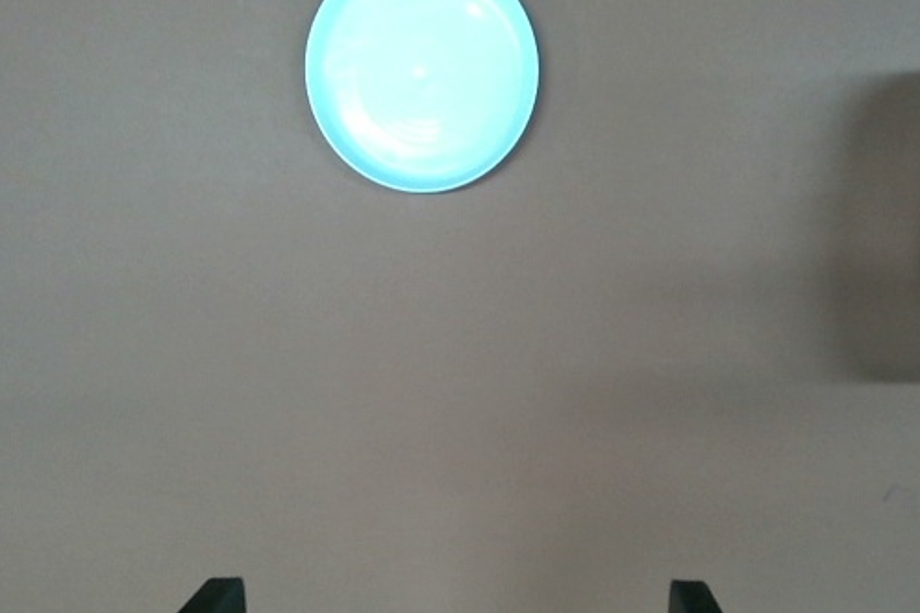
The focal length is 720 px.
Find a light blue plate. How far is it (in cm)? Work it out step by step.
Position in the image: (424, 71)
Endpoints: (306, 68), (537, 68)
Span in the image = 537 - 306 = 231 px
Actual span ~ 18.4 cm
Distance = focal length * actual span / span in the image = 720 * 18.4 / 231 = 57.4 cm
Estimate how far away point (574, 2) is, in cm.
56.6
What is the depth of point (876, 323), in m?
0.613
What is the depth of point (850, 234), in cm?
59.8
